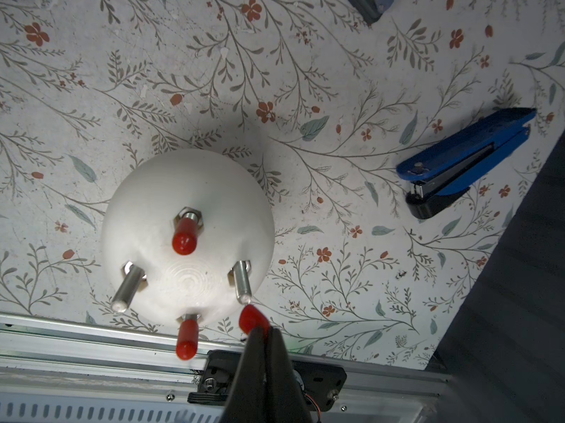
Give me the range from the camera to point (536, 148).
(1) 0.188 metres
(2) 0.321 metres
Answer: (2)
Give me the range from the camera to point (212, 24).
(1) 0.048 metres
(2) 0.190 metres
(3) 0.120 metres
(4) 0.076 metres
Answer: (2)
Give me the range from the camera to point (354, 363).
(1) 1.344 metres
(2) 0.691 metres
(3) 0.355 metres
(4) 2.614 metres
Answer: (3)
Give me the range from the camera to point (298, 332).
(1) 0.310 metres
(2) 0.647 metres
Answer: (1)
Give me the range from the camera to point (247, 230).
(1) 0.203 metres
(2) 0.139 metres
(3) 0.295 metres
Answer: (2)
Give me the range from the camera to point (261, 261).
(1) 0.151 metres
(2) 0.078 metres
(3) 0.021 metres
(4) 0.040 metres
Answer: (1)
